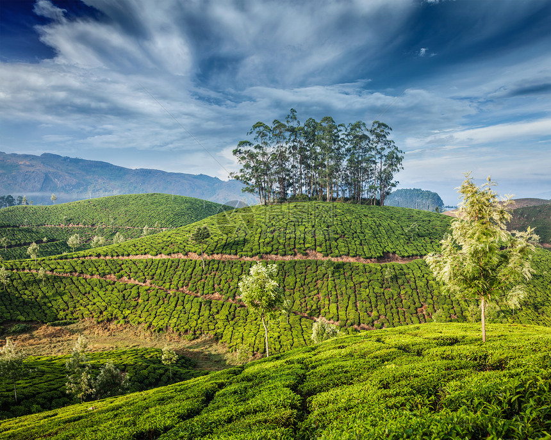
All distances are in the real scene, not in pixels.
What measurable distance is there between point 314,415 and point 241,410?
3.55m

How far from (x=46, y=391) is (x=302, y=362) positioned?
27271mm

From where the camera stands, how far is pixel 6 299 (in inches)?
1710

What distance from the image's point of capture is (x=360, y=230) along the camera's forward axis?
6475cm

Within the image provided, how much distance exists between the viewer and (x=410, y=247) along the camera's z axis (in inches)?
2292

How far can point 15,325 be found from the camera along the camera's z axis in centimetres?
3953

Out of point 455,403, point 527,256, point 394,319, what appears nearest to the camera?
point 455,403

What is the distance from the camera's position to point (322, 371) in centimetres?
1315

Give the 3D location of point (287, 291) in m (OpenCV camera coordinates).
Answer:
(2.66, 15.28, 47.47)

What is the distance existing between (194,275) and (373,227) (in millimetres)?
52025

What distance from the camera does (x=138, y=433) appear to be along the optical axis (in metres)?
9.93

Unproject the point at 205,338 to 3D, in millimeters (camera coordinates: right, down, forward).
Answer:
(-12494, 21303, 40062)

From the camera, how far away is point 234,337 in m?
38.9

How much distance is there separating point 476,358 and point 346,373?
6.36 metres

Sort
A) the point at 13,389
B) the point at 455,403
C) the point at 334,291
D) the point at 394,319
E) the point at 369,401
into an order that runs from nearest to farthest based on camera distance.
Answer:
the point at 455,403 → the point at 369,401 → the point at 13,389 → the point at 394,319 → the point at 334,291

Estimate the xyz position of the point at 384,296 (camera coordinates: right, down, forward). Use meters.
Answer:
(21.46, 15.10, 43.78)

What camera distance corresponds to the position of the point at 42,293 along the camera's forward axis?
47.2 meters

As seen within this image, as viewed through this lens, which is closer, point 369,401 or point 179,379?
point 369,401

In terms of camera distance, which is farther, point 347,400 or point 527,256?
point 527,256

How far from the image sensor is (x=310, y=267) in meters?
52.7

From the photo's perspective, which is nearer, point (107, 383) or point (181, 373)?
point (107, 383)

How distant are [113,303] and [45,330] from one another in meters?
10.3

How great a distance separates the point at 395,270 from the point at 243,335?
1384 inches
